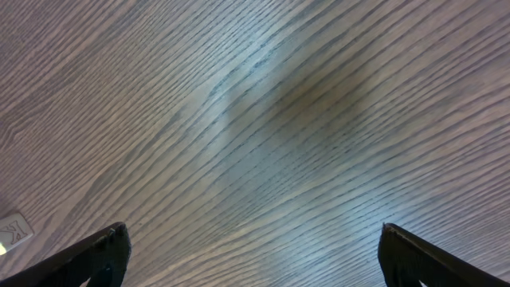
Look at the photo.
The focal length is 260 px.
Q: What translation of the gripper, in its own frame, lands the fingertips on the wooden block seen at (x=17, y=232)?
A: left by 25.0 centimetres / down by 12.8 centimetres / forward by 13.3 centimetres
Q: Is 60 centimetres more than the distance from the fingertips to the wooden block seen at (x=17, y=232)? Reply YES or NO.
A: YES
